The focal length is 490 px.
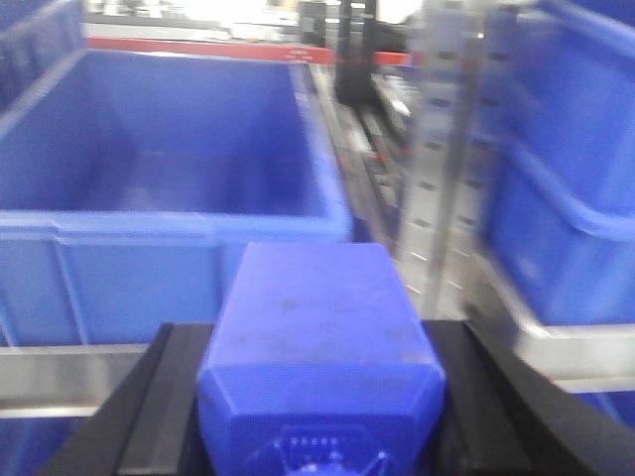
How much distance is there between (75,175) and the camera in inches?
27.46

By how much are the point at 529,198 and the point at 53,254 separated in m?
0.485

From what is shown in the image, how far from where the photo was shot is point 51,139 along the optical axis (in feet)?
2.027

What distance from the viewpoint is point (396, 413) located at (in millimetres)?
74

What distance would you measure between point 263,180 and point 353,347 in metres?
0.735

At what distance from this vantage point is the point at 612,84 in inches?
17.08

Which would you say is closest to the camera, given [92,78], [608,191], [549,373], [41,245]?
[41,245]

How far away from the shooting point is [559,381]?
541 mm

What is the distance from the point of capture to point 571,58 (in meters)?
0.482

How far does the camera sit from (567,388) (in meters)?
0.540

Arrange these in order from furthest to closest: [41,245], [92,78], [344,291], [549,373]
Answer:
1. [92,78]
2. [549,373]
3. [41,245]
4. [344,291]

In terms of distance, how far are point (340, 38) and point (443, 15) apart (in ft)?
2.222

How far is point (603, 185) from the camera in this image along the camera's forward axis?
0.455 meters

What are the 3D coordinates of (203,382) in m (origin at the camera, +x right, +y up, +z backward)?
(-0.018, -0.025, -0.077)

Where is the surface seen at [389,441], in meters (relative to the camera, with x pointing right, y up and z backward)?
(0.011, -0.033, -0.075)

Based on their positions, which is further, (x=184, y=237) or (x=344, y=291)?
(x=184, y=237)

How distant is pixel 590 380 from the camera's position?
1.849ft

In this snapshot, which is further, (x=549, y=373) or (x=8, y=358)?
(x=549, y=373)

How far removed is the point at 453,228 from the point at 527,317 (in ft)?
0.446

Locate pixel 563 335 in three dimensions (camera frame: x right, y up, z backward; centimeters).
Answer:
(26.4, -12.2, -53.1)

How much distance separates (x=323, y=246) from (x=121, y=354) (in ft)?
1.417

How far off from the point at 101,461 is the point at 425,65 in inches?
20.66

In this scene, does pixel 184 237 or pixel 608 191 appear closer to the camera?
pixel 184 237
